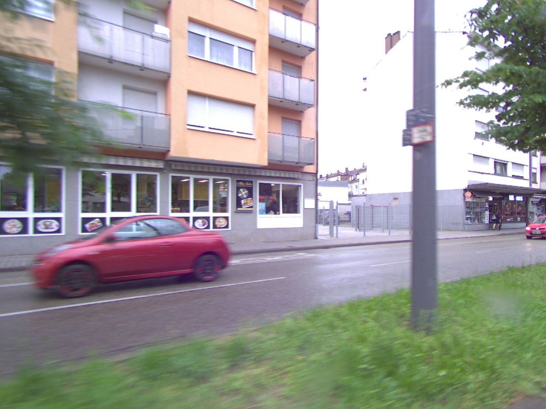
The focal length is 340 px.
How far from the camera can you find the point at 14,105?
6.57 feet

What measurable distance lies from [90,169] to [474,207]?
32.7 meters

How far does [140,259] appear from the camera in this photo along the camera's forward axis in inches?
266

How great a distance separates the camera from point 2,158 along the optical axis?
2006 mm

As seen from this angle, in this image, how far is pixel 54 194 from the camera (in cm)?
1596

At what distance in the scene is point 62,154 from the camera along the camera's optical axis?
2.16 meters

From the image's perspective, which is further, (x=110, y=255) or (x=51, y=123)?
(x=110, y=255)

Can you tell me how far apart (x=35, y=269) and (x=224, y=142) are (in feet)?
26.7

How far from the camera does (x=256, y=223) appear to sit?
17.2m

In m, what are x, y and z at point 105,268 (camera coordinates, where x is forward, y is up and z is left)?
(6.61, -1.16, 3.15)

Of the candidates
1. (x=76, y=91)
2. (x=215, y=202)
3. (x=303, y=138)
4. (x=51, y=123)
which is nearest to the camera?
(x=76, y=91)

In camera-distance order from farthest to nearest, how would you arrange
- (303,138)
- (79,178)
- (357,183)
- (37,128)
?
(357,183) → (303,138) → (79,178) → (37,128)

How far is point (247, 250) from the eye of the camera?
26.1ft

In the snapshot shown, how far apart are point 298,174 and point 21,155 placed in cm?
1657

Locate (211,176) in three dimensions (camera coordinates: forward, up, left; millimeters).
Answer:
(15912, 1228, 2850)

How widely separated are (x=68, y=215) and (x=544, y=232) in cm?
2570

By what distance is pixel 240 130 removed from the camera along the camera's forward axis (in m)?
15.8

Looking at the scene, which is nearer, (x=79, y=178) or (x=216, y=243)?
(x=79, y=178)

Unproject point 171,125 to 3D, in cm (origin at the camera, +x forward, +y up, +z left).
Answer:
(1393, 306, 406)

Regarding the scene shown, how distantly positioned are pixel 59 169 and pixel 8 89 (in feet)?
2.16

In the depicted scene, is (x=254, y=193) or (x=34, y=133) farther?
(x=254, y=193)

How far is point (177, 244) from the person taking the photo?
23.3 ft

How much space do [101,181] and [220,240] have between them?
4.84 m
